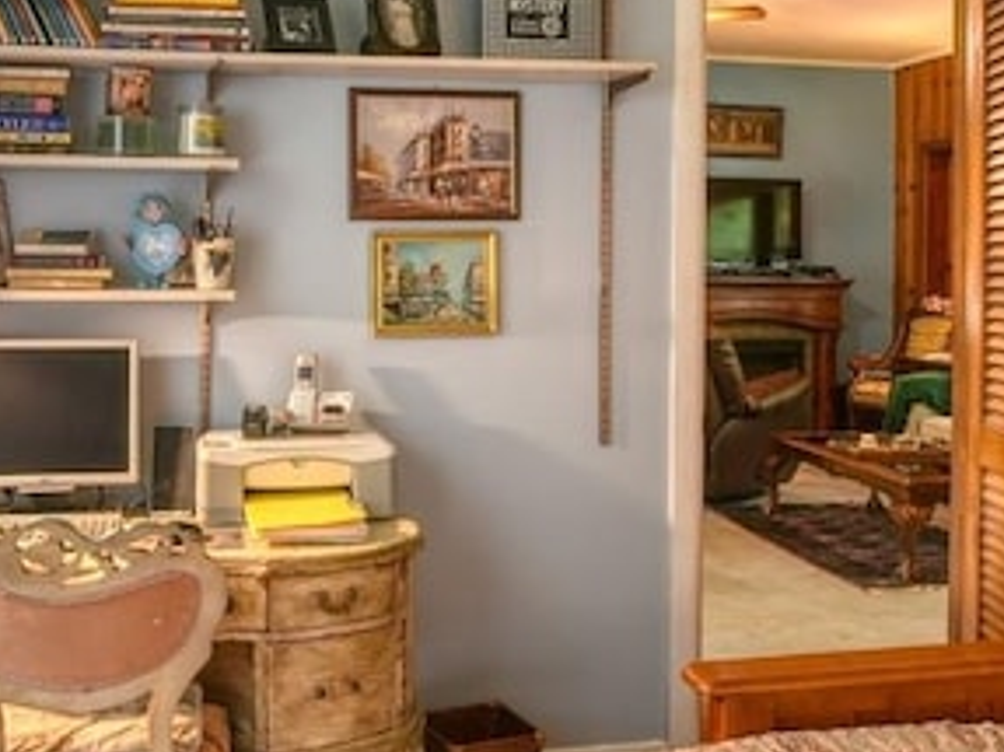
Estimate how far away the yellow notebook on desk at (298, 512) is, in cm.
260.4
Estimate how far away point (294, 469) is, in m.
2.69
